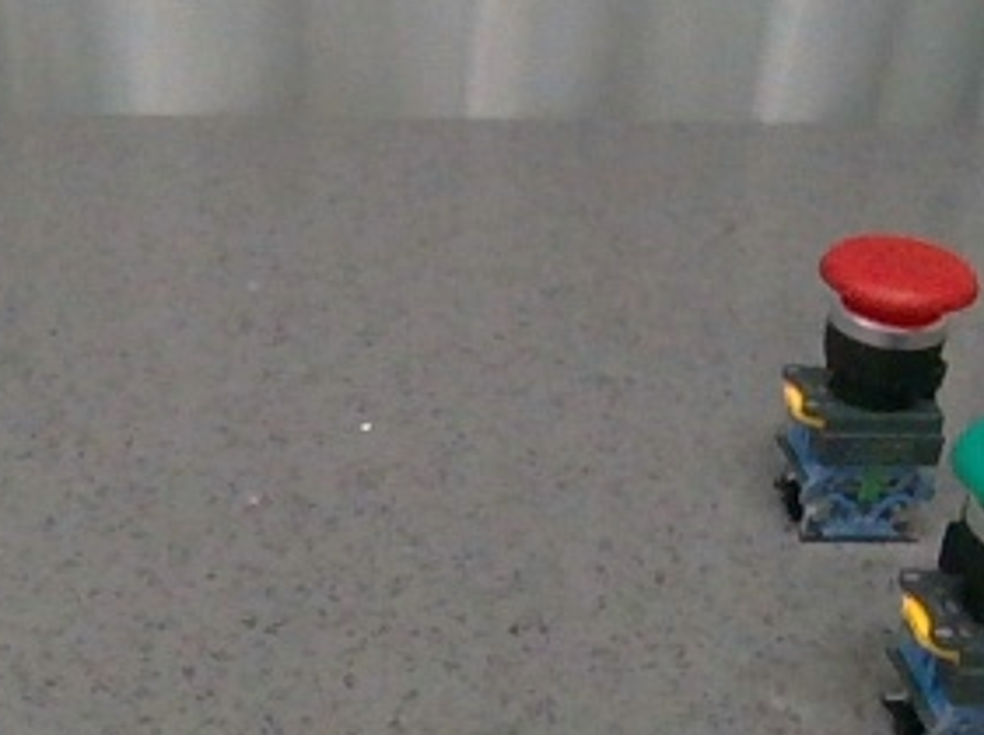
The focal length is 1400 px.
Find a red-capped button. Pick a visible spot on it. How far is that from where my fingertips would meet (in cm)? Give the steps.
Where the fingertips would meet: at (460, 679), depth ≈ 10.2 cm
Red-capped button: at (894, 278), depth ≈ 34.4 cm
Ahead = object depth - fingertip depth = 34.4 - 10.2 = 24.2 cm
Right of the fingertips ≈ 12.8 cm
Down from the fingertips ≈ -4.8 cm
Distance = sqrt(ahead^2 + right^2 + down^2) = sqrt(24.2^2 + 12.8^2 + (-4.8)^2) = 27.8 cm
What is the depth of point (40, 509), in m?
0.388
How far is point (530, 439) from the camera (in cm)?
42.1
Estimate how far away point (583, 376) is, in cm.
45.7
